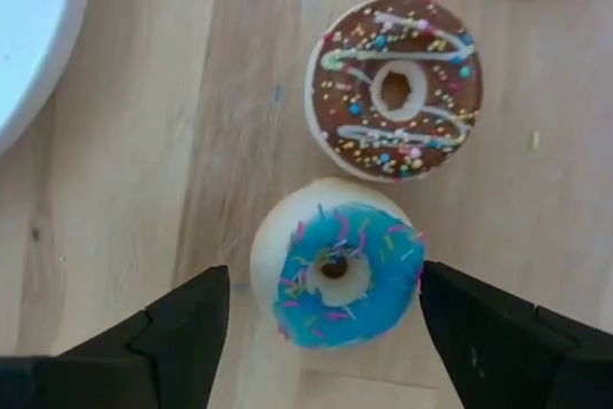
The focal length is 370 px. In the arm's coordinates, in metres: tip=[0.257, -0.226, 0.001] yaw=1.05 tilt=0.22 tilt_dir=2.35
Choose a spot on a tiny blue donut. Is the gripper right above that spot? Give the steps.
Tiny blue donut: pixel (341, 276)
Where the gripper would land: (321, 272)
Offset right in the image ≈ 0.003 m
Offset up in the image ≈ 0.003 m
Image right, in the arm's axes = (cos(yaw), sin(yaw)) = (cos(1.05), sin(1.05)) = (0.498, 0.867)
Image up, in the arm's axes = (-sin(yaw), cos(yaw)) = (-0.867, 0.498)
Move = offset right × image right + offset up × image up = 0.003 × (0.498, 0.867) + 0.003 × (-0.867, 0.498) = (-0.001, 0.004) m
Target = tip + move = (0.257, -0.226) + (-0.001, 0.004) = (0.256, -0.222) m
Length of the move = √((-0.001)² + 0.004²) = 0.004 m
Lined up (within 0.02 m)? 0.004 < 0.02, so yes
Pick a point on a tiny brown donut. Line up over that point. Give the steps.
Tiny brown donut: pixel (396, 88)
Where the gripper would land: (321, 272)
Offset right in the image ≈ 0.019 m
Offset up in the image ≈ 0.052 m
Image right, in the arm's axes = (cos(yaw), sin(yaw)) = (cos(1.05), sin(1.05)) = (0.498, 0.867)
Image up, in the arm's axes = (-sin(yaw), cos(yaw)) = (-0.867, 0.498)
Move = offset right × image right + offset up × image up = 0.019 × (0.498, 0.867) + 0.052 × (-0.867, 0.498) = (-0.036, 0.042) m
Target = tip + move = (0.257, -0.226) + (-0.036, 0.042) = (0.221, -0.184) m
Length of the move = √((-0.036)² + 0.042²) = 0.055 m
Lined up before moving (within 0.02 m)? 0.055 ≥ 0.02, so no
